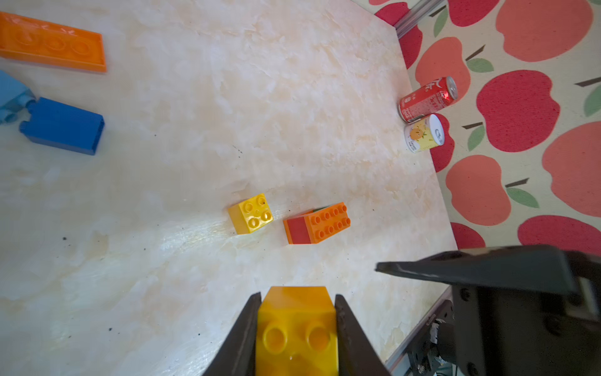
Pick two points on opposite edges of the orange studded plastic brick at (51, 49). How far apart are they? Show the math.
Physical size: about 3.5 cm
Opposite edges: (49, 64), (56, 24)
Size in the image = sqrt((56 - 49)^2 + (64 - 24)^2) = 41 px
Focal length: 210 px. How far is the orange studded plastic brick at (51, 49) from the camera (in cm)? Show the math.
Depth = focal length * physical size / size in the image = 210 * 3.5 / 41 = 17.9 cm
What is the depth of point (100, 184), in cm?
18.8
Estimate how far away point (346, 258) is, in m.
0.34
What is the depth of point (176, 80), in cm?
24.5
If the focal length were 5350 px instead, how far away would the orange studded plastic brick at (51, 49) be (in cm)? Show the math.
Depth = focal length * physical size / size in the image = 5350 * 3.5 / 41 = 456.7 cm
